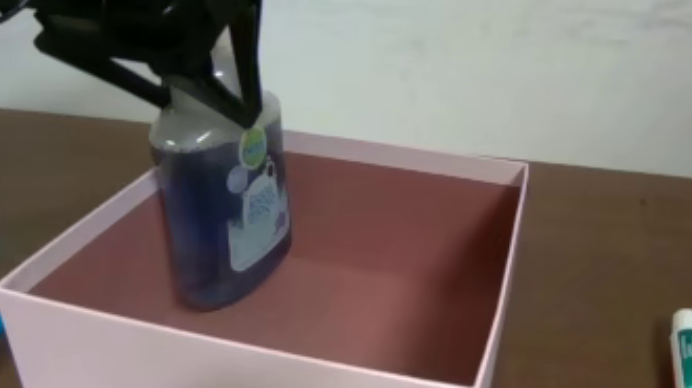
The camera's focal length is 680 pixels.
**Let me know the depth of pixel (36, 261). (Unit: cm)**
approximately 29.1 cm

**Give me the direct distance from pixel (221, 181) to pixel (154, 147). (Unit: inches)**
approximately 1.5 in

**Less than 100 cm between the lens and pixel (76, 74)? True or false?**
true

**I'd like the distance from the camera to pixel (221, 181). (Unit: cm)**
approximately 35.1 cm

